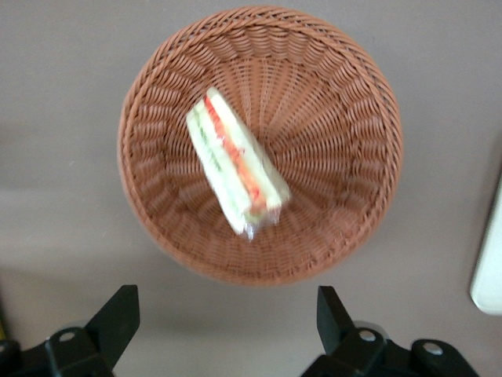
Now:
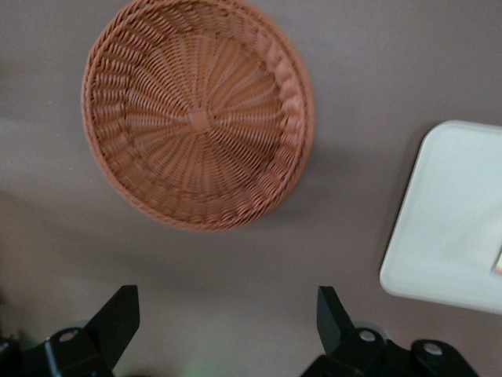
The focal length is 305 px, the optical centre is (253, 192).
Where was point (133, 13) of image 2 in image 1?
[176, 49]
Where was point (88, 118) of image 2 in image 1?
[129, 178]
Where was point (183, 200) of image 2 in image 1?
[243, 250]
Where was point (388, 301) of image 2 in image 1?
[482, 320]
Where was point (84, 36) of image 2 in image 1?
[105, 81]
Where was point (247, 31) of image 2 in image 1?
[308, 50]
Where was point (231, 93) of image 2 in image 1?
[290, 122]
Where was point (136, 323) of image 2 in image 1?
on the gripper
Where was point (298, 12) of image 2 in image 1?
[358, 19]
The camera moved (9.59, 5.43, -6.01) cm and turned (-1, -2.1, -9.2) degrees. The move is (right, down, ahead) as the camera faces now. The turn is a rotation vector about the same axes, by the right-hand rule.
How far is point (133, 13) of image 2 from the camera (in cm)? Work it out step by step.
Match in image 1: (176, 49)
Lens distortion: small
With the camera's turn undone = (176, 49) rotated by (1, 2.1, 9.2) degrees = (211, 34)
Disparity in x = 211 - 133 = 78 px
Pixels from centre = 211 - 253 = -42 px
Depth = (focal length * move right - pixels from centre * move ahead) / disparity = (305 * 9.59 - (-42) * (-6.01)) / 78 = (2924.95 - 252.42) / 78 = 2672.53 / 78 = 34.3 cm
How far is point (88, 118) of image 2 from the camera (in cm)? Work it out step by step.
Match in image 1: (129, 178)
Lens distortion: small
With the camera's turn undone = (129, 178) rotated by (1, 2.1, 9.2) degrees = (146, 154)
Disparity in x = 146 - 88 = 58 px
Pixels from centre = 146 - 253 = -107 px
Depth = (focal length * move right - pixels from centre * move ahead) / disparity = (305 * 9.59 - (-107) * (-6.01)) / 58 = (2924.95 - 643.07) / 58 = 2281.88 / 58 = 39.3 cm
